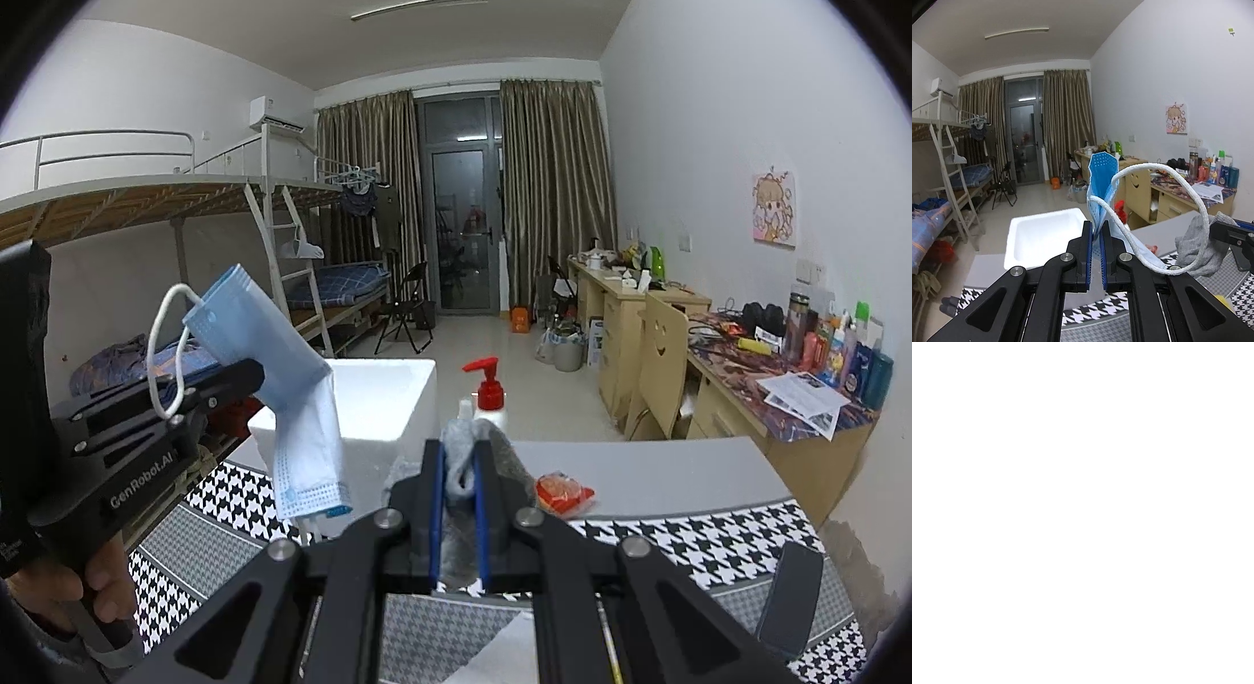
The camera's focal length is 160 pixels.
Q1. How far back from the lens is the face mask at (1102,184), in metres?
A1. around 0.10 meters

Q2. which of the surface at (1015,311) and the white foam box at (1044,236) does the camera see from farther away
A2. the white foam box at (1044,236)

Q3. Looking at this photo, what's the depth of the surface at (996,150), in metres?
A3. around 3.26 meters

Q4. What's the depth to the surface at (1002,138), in metres?
A4. around 3.33 meters

Q5. If you stretched a string from the face mask at (1102,184) straight to the white foam box at (1044,236), how long would it be, in metres?
A5. around 0.33 meters

